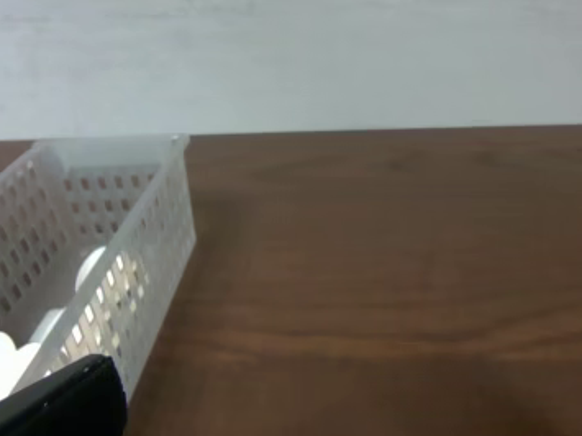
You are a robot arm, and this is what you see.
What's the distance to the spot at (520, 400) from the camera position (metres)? 0.27m.
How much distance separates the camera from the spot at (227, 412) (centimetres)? 30cm.
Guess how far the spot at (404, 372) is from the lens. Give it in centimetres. 30cm.
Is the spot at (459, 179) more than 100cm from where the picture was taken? No.
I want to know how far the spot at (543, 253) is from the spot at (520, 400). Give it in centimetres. 14cm.
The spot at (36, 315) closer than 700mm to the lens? Yes.
